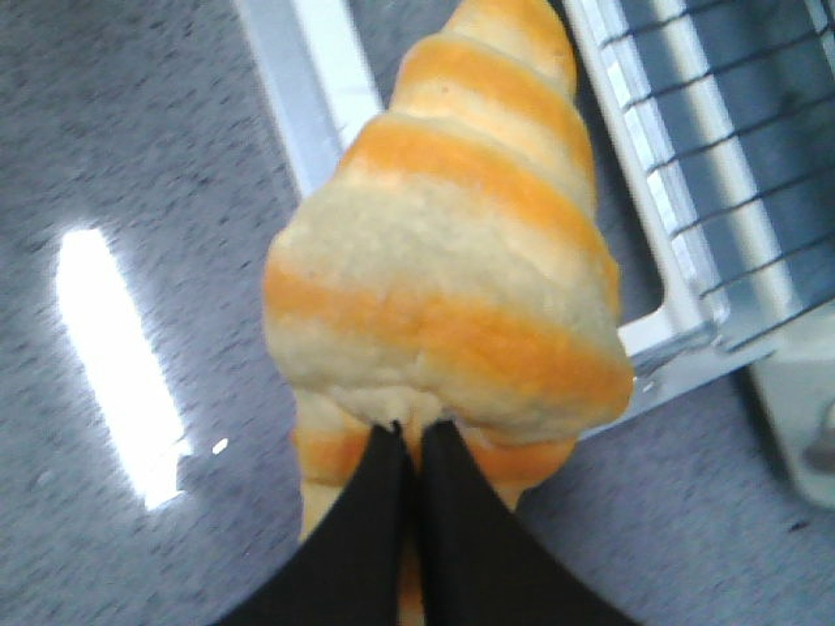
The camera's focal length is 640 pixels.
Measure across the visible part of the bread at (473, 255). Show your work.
True span ≈ 7.0 cm
Opposite edges: (263, 293), (600, 233)
Span in the image = √((600 − 263)² + (293 − 233)²) = 342 px
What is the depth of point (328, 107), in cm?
25.0
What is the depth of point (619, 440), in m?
0.293
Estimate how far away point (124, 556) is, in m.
0.242
